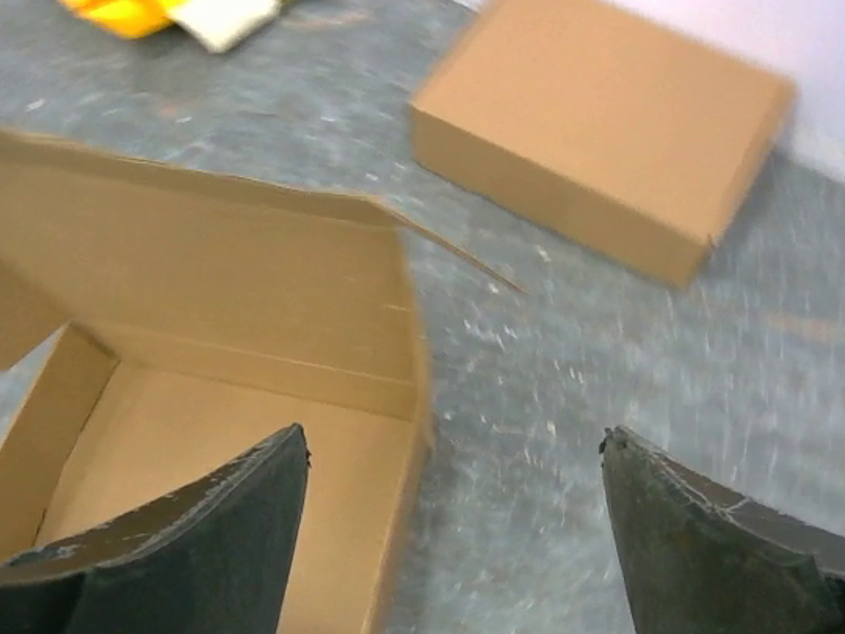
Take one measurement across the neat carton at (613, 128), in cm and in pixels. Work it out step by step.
Actual span ≈ 26.1 cm
Endpoints: (450, 53), (747, 191)
Span in pixels = sqrt((747 - 450)^2 + (191 - 53)^2) = 327 px
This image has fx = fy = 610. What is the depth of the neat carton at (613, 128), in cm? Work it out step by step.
Depth = focal length * actual span / span in pixels = 610 * 26.1 / 327 = 48.7 cm
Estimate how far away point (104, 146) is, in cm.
55.0
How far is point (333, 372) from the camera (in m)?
0.397
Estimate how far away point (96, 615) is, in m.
0.063
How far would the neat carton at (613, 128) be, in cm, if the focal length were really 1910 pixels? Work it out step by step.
Depth = focal length * actual span / span in pixels = 1910 * 26.1 / 327 = 152.4 cm
